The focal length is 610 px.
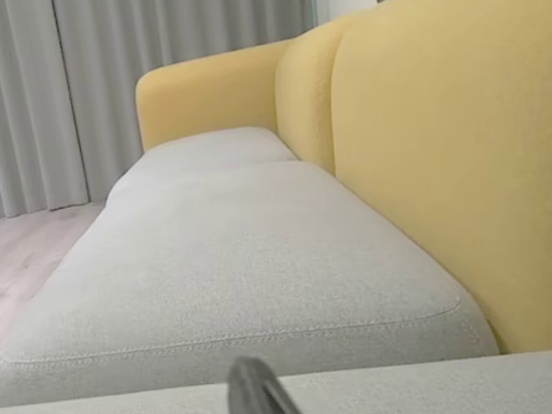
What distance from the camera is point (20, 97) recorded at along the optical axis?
368.8cm

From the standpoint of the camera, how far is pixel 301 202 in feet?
3.828

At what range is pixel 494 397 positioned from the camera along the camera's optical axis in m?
0.418

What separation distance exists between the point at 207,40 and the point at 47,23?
933 mm

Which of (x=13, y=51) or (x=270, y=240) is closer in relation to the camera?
(x=270, y=240)

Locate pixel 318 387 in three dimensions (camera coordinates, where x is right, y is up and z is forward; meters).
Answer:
(0.032, -0.129, 0.453)

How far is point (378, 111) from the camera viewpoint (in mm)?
1212

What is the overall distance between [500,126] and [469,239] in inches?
5.47

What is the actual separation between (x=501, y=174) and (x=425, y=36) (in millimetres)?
324

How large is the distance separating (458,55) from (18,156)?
3.407 metres

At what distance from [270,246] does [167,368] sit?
0.281m

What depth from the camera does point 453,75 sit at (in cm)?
86.0

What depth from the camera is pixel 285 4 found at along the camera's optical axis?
380.6 centimetres

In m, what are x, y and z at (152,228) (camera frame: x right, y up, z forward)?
(-0.208, -0.031, 1.060)

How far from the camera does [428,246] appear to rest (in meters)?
0.934

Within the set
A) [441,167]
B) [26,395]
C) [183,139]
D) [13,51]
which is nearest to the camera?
[26,395]

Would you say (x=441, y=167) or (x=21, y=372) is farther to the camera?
(x=441, y=167)

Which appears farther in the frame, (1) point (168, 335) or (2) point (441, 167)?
(2) point (441, 167)

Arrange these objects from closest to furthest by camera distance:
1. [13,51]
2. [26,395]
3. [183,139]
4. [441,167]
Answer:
[26,395], [441,167], [183,139], [13,51]

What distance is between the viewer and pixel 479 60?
782 mm

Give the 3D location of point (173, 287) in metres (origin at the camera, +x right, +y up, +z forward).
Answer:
(-0.120, -0.094, 0.741)

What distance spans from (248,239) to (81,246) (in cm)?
33.9

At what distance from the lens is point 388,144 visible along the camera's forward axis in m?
1.160
